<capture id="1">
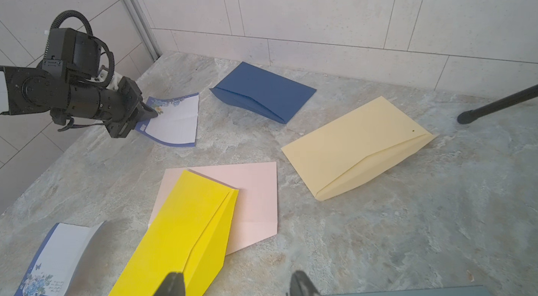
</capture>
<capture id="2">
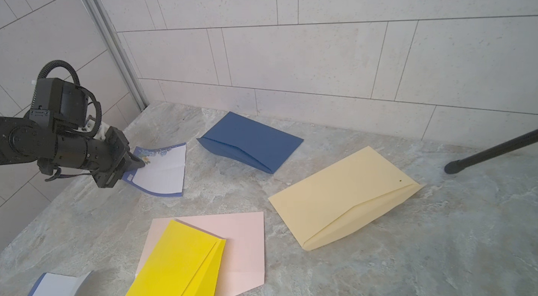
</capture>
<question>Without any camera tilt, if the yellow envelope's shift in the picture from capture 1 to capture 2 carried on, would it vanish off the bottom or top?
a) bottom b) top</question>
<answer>a) bottom</answer>
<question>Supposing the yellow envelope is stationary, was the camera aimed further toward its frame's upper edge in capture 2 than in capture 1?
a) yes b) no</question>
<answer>a) yes</answer>
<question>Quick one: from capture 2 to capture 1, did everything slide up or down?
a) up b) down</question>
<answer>a) up</answer>
